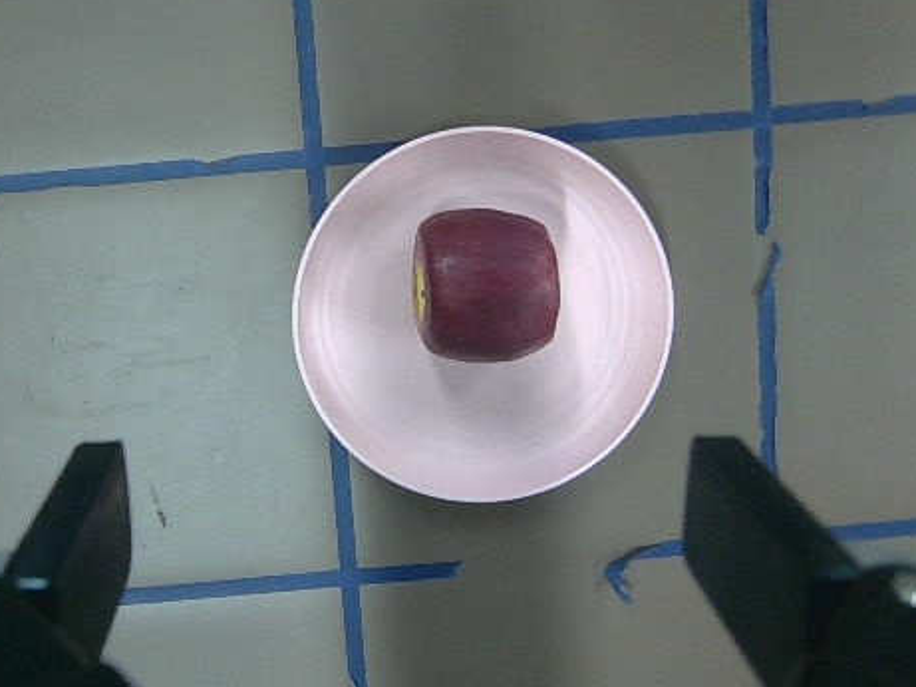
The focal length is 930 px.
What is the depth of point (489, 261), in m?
0.424
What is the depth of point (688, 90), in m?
0.492
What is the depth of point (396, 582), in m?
0.524
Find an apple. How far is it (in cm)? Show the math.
Pixel: (487, 273)
Opposite edges: (486, 209), (486, 360)
Span in pixels = 360 - 209 = 151 px
Actual span ≈ 7.2 cm
Depth = focal length * actual span / span in pixels = 930 * 7.2 / 151 = 44.3 cm
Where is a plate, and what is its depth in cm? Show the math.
Pixel: (448, 429)
Opposite edges: (295, 314), (672, 314)
Span in pixels = 672 - 295 = 377 px
Actual span ≈ 19.4 cm
Depth = focal length * actual span / span in pixels = 930 * 19.4 / 377 = 47.9 cm
